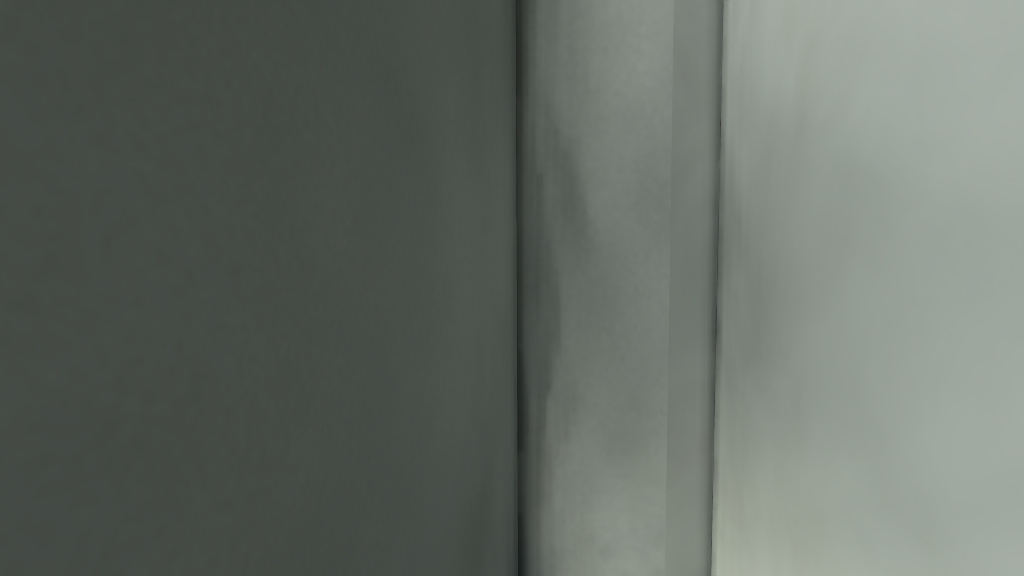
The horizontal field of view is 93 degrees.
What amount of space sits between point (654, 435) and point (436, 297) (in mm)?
900

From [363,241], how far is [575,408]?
3.353 ft

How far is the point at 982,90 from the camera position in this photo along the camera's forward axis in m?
0.403

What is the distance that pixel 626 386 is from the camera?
1.333 metres

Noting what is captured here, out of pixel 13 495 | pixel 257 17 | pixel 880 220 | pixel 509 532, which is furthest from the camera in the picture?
pixel 509 532

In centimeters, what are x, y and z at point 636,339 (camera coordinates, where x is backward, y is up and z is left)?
(-132.1, -13.8, -33.4)

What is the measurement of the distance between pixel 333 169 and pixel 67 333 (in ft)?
0.788

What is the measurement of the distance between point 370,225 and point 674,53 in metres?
1.099

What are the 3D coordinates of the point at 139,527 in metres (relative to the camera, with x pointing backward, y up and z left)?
(-0.238, -0.116, 0.180)

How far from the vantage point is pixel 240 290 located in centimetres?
30.4

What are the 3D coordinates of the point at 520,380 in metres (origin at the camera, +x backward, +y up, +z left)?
(-1.382, -0.260, -0.024)

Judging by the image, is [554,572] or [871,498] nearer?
[871,498]

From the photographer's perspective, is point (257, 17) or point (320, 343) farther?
point (320, 343)

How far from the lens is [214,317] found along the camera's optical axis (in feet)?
0.931

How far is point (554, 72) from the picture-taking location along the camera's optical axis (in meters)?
1.313

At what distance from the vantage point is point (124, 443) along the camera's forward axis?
9.05 inches

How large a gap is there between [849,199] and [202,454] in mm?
714

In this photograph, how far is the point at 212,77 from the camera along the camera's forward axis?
281mm

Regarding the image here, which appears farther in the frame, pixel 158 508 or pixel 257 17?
pixel 257 17

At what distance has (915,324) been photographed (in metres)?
0.486

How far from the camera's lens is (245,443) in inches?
12.18

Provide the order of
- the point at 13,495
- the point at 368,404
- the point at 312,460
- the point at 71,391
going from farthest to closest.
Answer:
the point at 368,404, the point at 312,460, the point at 71,391, the point at 13,495

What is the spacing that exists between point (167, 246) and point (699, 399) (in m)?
1.288
